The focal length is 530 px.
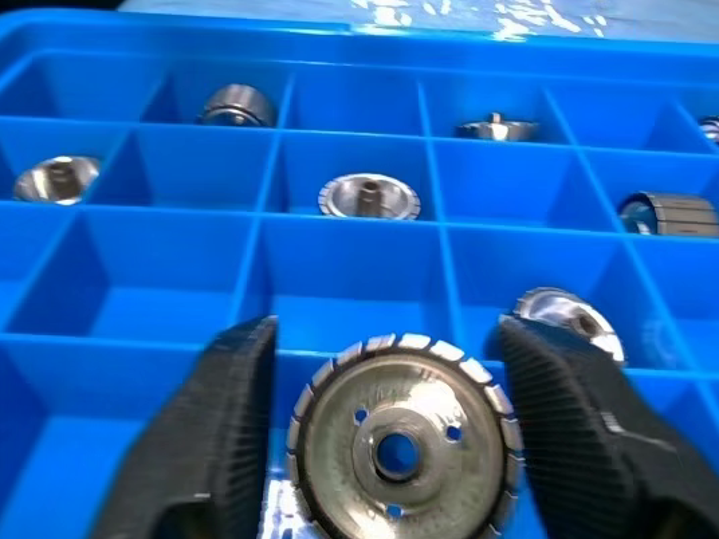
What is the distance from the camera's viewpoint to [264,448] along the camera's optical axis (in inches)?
3.34

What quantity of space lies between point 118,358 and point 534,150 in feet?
0.465

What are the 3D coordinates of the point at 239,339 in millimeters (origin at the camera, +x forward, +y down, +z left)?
(91, 12, 21)

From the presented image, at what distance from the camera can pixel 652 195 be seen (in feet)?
0.579

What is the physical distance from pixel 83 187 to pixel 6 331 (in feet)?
0.219

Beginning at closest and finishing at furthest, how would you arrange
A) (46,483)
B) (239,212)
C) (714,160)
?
(46,483) → (239,212) → (714,160)

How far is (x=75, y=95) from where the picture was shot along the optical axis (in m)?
0.204

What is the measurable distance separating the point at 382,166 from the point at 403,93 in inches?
1.71

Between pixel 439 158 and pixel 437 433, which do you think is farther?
pixel 439 158

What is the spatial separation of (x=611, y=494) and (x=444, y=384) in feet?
0.117

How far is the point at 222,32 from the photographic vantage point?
192 millimetres

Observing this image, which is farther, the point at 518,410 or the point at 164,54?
the point at 164,54

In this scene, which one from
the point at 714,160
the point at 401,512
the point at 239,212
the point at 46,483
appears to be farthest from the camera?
the point at 714,160

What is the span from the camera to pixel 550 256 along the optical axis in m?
0.157

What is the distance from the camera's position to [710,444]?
11.3cm

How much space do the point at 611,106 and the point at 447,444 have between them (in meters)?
0.172

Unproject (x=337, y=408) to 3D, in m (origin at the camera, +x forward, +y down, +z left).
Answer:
(0.096, 0.026, 0.004)

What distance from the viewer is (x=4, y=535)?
11.2cm

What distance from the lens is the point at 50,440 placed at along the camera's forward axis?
0.421 ft

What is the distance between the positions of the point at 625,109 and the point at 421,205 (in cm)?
9.9

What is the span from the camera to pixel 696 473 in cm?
6.3

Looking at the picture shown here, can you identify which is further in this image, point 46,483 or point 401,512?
point 46,483

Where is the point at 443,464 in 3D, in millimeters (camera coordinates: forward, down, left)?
(90, 34, -14)
